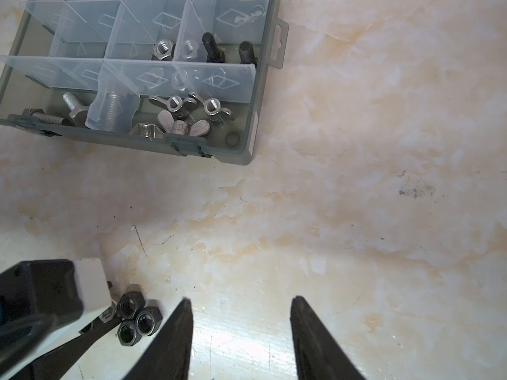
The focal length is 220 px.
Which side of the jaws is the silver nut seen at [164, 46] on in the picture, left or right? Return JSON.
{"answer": "left"}
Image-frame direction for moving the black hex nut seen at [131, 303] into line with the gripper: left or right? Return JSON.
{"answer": "right"}
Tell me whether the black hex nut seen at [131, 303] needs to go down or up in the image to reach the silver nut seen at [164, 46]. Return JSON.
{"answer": "up"}
